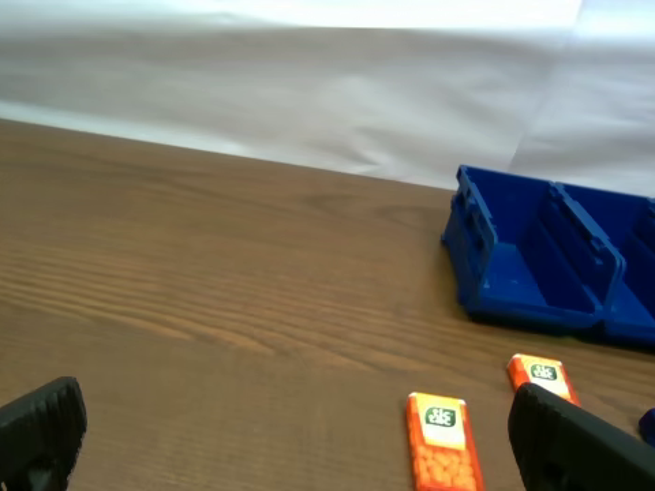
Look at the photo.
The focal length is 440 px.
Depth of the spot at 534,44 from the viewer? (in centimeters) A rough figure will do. Somewhere near 52 cm.
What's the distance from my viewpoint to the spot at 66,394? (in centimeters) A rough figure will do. I'd estimate 9 cm.
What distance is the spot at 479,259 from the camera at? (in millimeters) 376 mm or so.
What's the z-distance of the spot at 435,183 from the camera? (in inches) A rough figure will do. The spot at 435,183 sits about 24 in away.
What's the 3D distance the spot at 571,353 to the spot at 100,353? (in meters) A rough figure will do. About 0.37 m, straight-line.
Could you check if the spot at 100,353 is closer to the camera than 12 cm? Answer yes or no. No
